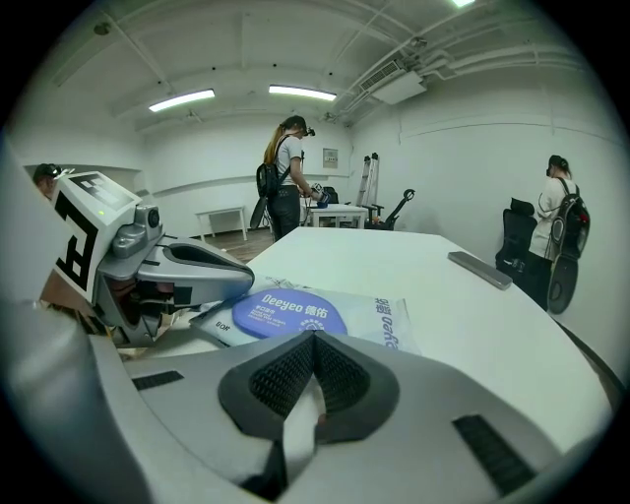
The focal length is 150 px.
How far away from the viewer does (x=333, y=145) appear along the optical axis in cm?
367.8

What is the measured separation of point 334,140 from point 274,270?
4773 mm

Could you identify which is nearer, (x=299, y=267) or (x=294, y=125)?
(x=299, y=267)

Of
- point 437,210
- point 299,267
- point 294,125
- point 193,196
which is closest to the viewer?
point 299,267

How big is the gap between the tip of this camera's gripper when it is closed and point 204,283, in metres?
0.091

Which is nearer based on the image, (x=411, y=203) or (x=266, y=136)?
(x=411, y=203)

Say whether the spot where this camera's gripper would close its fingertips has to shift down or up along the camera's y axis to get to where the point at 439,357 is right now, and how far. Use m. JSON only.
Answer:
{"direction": "down", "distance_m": 0.050}

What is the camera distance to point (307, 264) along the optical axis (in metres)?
0.301

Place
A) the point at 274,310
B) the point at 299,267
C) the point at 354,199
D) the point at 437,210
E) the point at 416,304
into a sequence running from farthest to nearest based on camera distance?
1. the point at 354,199
2. the point at 437,210
3. the point at 299,267
4. the point at 416,304
5. the point at 274,310

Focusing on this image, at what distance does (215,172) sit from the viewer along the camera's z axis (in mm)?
3038

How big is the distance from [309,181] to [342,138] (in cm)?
166.7

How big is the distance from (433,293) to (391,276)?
79 mm

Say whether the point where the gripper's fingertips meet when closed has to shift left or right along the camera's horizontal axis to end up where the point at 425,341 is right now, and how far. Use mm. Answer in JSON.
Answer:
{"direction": "right", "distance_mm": 128}

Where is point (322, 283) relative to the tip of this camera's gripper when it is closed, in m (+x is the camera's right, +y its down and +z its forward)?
(0.018, -0.009, 0.132)

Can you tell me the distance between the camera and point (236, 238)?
10.889 ft

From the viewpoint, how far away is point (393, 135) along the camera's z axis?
2.458 m

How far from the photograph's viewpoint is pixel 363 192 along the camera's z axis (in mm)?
3570

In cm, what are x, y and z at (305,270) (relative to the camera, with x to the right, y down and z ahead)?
(-1.8, 2.7, 27.9)

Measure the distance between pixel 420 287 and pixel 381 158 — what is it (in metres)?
3.840

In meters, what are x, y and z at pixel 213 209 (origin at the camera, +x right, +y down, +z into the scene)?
(-2.676, -1.226, 3.364)

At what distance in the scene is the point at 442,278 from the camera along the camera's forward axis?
24.1cm

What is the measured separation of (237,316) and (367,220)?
2868mm

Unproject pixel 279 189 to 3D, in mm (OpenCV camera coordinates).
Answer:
(-290, -533, 1118)

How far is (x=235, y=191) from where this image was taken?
3409mm

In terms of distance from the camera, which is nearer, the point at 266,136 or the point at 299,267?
the point at 299,267

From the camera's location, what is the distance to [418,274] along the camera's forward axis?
0.847 feet

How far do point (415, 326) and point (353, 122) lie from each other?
17.002 ft
